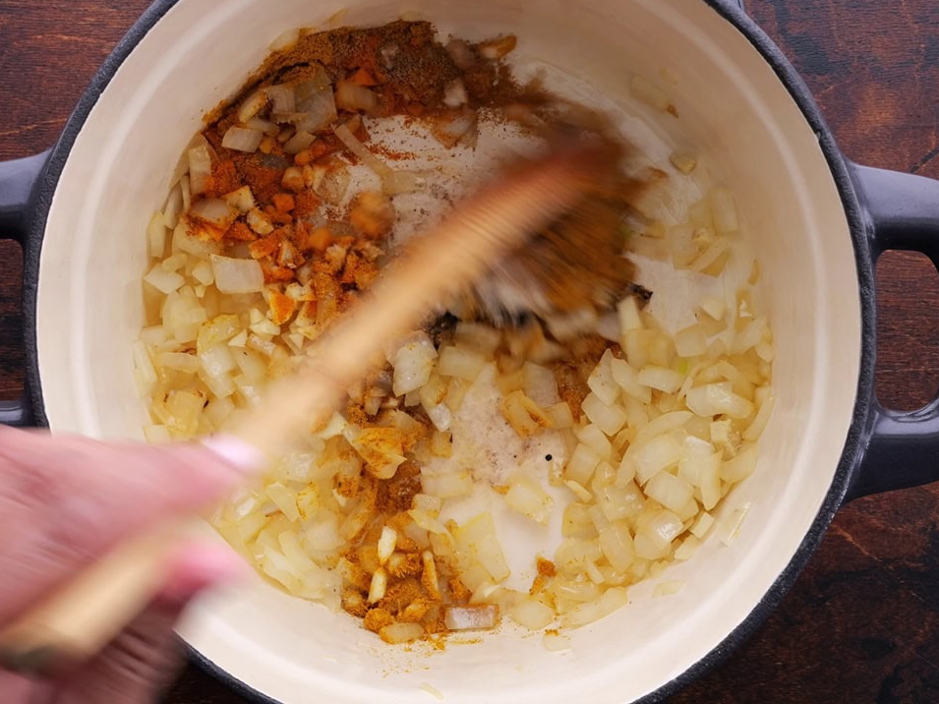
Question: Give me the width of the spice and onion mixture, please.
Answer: approximately 22.1 centimeters

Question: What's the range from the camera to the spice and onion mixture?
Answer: approximately 45.0 centimeters

